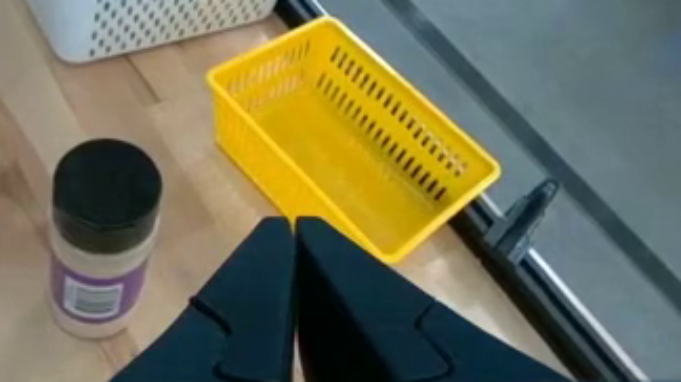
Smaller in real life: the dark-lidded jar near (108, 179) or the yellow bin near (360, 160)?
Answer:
dark-lidded jar
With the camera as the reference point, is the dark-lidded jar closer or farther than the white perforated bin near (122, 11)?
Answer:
closer
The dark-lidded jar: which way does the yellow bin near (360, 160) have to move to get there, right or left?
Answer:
left
